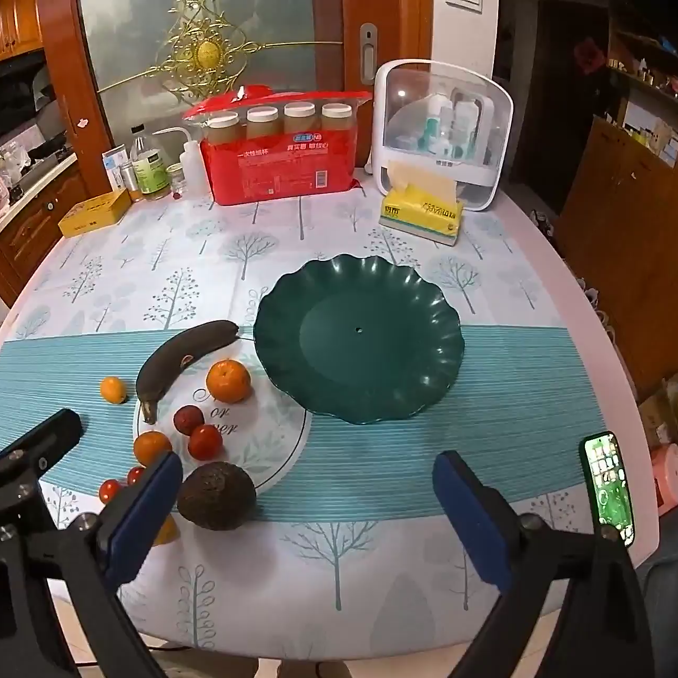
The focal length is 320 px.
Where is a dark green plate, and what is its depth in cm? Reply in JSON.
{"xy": [360, 340], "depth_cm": 36.9}
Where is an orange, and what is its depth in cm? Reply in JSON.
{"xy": [228, 378], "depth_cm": 31.6}
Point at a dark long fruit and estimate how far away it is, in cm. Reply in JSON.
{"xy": [205, 338], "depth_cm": 35.9}
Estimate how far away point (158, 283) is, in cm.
45.9
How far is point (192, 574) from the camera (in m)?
0.237
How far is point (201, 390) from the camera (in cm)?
34.9
